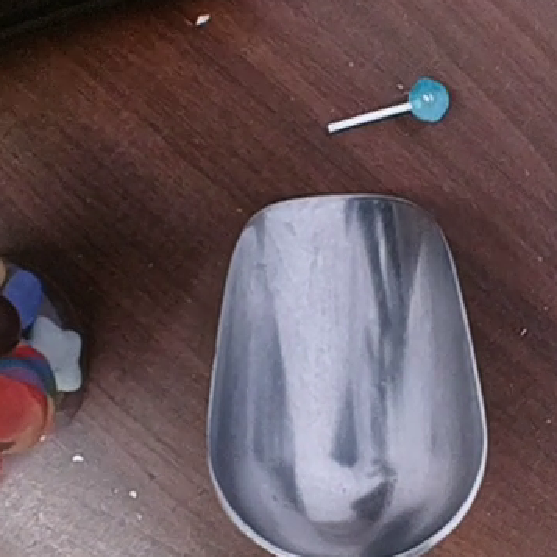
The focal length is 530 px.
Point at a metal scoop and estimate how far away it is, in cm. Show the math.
Position in the image: (350, 425)
Edges: (209, 443), (486, 443)
Apparent size = 486 - 209 = 277 px
Real size: about 5.7 cm
Distance = focal length * real size / apparent size = 530 * 5.7 / 277 = 10.9 cm
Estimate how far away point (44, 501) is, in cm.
15.0
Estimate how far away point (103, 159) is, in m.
0.15
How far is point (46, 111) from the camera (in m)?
0.14
